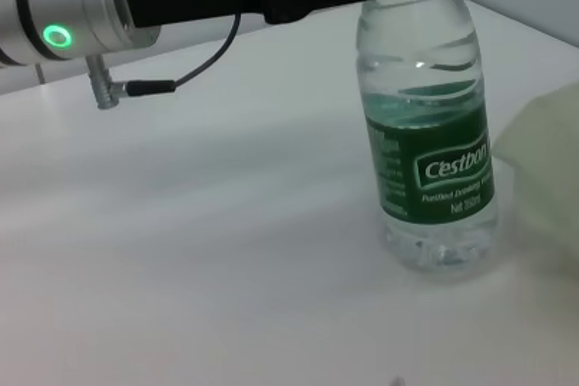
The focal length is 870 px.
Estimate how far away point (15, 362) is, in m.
0.424
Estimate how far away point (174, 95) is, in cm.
71.1
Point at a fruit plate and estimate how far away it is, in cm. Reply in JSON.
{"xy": [569, 147], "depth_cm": 47.7}
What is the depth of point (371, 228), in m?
0.491
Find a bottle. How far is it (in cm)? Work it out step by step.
Pixel: (420, 68)
Endpoints: (368, 133), (485, 118)
Span in pixels = √((485 − 368)² + (133 − 118)²) = 118 px
True span ≈ 5.8 cm
Distance from the camera = focal length × true span / span in pixels = 870 × 5.8 / 118 = 42.8 cm
